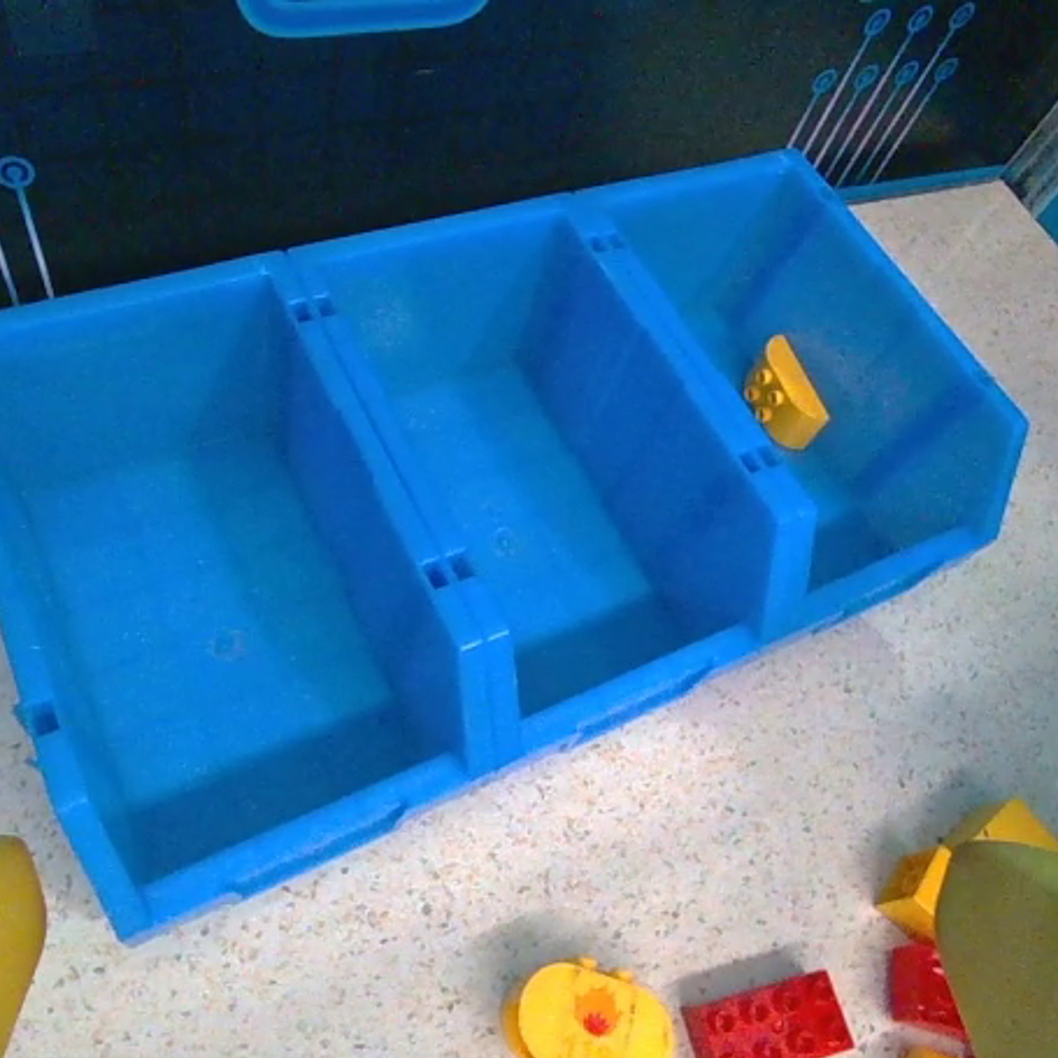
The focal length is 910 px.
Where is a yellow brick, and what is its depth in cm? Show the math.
Location: (908, 901)
Opposite edges: (903, 928), (919, 853)
Apparent span = √((919 - 903)² + (928 - 853)²) = 77 px
True span ≈ 3.5 cm
Distance from the camera = focal length · true span / apparent span = 910 · 3.5 / 77 = 41.4 cm
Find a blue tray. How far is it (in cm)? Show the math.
Location: (349, 524)
Opposite edges: (392, 231), (585, 735)
Apparent span = √((585 - 392)² + (735 - 231)²) = 540 px
True span ≈ 24.3 cm
Distance from the camera = focal length · true span / apparent span = 910 · 24.3 / 540 = 41.0 cm
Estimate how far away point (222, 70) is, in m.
0.429
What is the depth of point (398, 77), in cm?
46.9
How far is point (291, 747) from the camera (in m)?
0.408
